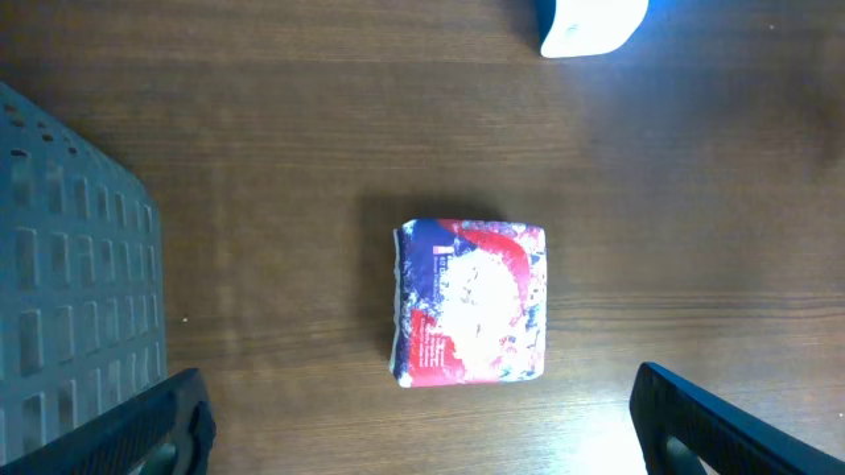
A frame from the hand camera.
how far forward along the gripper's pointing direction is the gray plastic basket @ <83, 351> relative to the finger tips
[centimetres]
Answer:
10.8cm
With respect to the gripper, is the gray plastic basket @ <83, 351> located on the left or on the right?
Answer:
left
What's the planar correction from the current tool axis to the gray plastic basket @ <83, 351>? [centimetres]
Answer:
left: 18.4cm / down: 8.4cm
